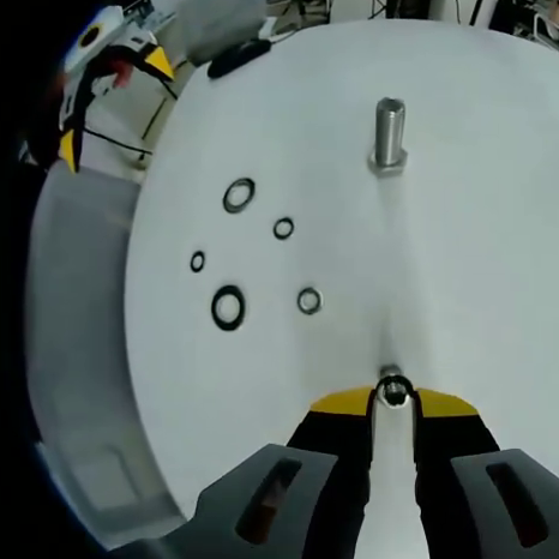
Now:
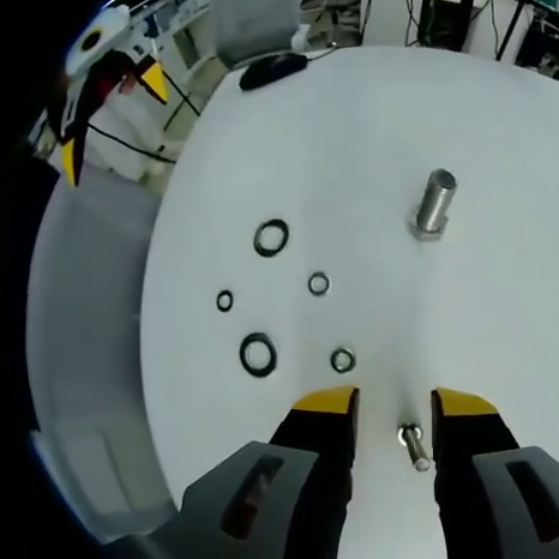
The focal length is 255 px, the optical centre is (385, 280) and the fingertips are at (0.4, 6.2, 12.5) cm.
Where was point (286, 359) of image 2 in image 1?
[254, 307]
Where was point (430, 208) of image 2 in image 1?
[384, 138]
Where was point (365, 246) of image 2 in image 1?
[327, 188]
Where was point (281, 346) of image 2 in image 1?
[249, 295]
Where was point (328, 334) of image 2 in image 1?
[293, 275]
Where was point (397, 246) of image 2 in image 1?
[359, 184]
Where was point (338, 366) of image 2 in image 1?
[304, 307]
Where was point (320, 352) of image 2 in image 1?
[287, 294]
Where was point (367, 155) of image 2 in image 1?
[328, 111]
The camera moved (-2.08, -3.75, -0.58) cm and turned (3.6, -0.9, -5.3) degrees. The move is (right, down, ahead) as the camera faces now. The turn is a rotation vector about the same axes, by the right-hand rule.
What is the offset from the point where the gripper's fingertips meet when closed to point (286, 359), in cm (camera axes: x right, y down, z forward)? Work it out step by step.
In image 1: (254, 307)
Lens distortion: too large to triangulate
Depth by eye ≈ 17.6 cm
Right of the camera ≈ -7.5 cm
Down from the camera ≈ 6.0 cm
From the fingertips = (right, down, depth) − fingertips = (-7.5, 6.0, 17.6) − (0.4, 6.2, 12.5) = (-7.9, -0.2, 5.1) cm
Between the fingers? no
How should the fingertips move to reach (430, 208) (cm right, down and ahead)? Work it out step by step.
In image 1: (384, 138)
Lens distortion: too large to triangulate
Depth by eye ≈ 16.7 cm
Right of the camera ≈ 3.1 cm
Down from the camera ≈ -4.9 cm
From the fingertips = (right, down, depth) − fingertips = (3.1, -4.9, 16.7) − (0.4, 6.2, 12.5) = (2.7, -11.1, 4.2) cm
Between the fingers? no
